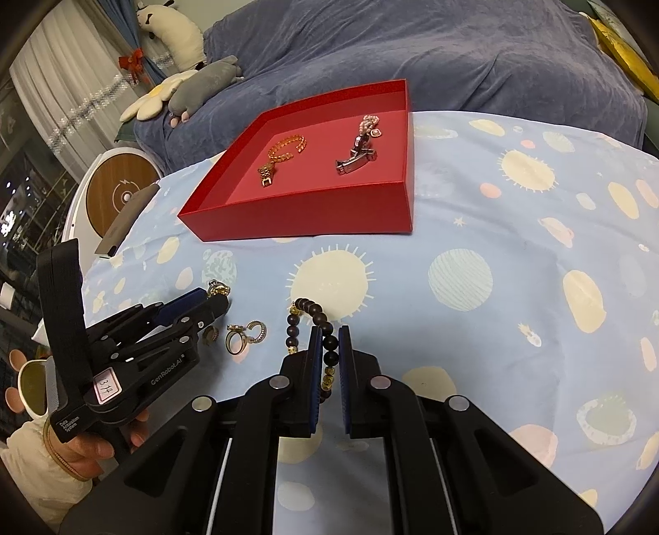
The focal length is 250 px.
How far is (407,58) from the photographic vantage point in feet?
1.698

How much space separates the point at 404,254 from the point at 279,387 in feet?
0.453

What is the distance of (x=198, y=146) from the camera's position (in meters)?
0.907

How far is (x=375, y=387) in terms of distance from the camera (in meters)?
0.075

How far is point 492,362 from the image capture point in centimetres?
12.0

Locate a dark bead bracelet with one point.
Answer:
(317, 315)

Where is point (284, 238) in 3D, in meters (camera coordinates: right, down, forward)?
(-0.042, -0.027, 0.232)

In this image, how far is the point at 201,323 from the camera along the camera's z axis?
0.174 meters

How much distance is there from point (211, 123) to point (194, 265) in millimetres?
872

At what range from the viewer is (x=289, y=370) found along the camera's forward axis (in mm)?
88

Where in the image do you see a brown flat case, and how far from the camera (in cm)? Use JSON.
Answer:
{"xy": [124, 218], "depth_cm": 45.0}

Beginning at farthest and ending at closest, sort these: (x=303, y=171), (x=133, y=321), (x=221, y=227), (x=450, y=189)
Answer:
(x=303, y=171)
(x=221, y=227)
(x=450, y=189)
(x=133, y=321)

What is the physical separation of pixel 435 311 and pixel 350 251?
0.263 feet

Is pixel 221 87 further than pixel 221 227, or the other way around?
pixel 221 87

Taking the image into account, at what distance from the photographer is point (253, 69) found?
994 millimetres

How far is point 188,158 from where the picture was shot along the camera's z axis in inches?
38.00

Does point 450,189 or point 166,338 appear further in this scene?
point 450,189

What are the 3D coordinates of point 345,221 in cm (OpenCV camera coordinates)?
(1.2, -3.5, 19.2)
